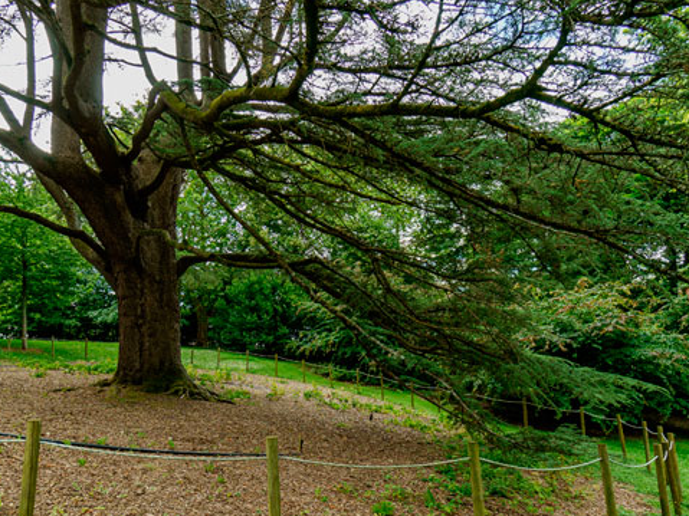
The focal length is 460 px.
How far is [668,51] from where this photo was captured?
3.62 meters

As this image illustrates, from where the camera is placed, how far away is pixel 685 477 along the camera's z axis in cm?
902

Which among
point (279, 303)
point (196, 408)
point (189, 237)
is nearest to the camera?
point (196, 408)

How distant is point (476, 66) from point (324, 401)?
8566 mm

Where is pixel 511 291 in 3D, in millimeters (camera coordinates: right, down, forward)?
(1959, 410, 5806)

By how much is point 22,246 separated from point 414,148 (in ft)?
54.8

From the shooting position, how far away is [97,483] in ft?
13.6

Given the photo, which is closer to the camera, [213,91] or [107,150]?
[213,91]

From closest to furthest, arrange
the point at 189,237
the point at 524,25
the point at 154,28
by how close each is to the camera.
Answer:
the point at 524,25
the point at 154,28
the point at 189,237

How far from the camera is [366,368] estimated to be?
18.3m

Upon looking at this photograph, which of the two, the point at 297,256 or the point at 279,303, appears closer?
the point at 297,256

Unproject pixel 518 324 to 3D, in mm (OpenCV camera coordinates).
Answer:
(2121, 838, 6014)

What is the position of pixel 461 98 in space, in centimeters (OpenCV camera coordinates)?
(100, -141, 431)

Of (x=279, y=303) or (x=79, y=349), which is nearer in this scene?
(x=79, y=349)

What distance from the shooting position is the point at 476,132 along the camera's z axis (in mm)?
5031

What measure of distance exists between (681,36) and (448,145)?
190 centimetres

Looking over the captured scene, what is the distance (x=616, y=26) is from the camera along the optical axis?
345 centimetres

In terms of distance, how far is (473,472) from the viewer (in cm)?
410

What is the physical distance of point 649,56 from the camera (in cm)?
371

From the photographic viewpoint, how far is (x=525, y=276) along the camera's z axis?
584 centimetres

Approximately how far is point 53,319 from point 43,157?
18.5m

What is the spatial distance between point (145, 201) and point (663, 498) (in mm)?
8246

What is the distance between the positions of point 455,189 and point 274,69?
2377 millimetres
